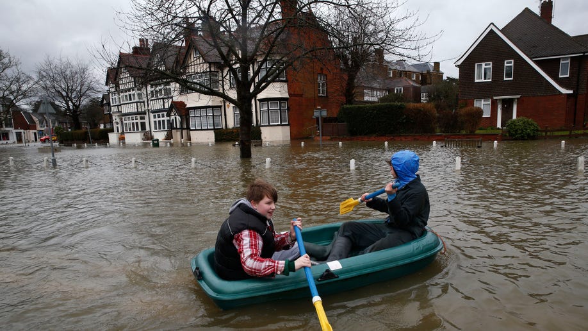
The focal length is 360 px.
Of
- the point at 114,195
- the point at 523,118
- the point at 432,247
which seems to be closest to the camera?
the point at 432,247

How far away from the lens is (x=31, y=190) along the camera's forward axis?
442 inches

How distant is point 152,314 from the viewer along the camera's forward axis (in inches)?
153

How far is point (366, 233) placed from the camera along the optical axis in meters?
4.69

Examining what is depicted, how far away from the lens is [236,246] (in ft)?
11.9

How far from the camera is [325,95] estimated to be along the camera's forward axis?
113 ft

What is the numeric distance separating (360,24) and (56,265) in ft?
38.1

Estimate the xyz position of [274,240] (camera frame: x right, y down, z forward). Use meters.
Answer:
(-0.22, 0.83, 4.05)

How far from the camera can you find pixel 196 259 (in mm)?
4258

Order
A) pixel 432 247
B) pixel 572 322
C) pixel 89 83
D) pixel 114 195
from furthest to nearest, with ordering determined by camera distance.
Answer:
pixel 89 83 → pixel 114 195 → pixel 432 247 → pixel 572 322

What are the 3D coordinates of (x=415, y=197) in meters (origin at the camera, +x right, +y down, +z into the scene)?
(1.45, 0.38, 4.33)

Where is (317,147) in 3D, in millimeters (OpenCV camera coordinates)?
(1445, -1089, 22391)

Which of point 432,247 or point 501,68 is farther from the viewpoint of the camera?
point 501,68

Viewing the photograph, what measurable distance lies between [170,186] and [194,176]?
2.01 meters

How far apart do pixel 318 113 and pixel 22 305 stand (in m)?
19.4

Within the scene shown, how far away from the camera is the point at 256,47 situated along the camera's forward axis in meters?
14.9

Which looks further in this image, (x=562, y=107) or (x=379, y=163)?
(x=562, y=107)

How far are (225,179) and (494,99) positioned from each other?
23607mm

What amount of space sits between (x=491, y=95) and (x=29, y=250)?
2948 centimetres

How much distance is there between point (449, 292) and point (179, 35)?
45.2ft

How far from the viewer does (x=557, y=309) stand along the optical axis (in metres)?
3.63

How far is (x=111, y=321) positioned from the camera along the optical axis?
3793 mm

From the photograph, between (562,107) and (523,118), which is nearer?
(523,118)
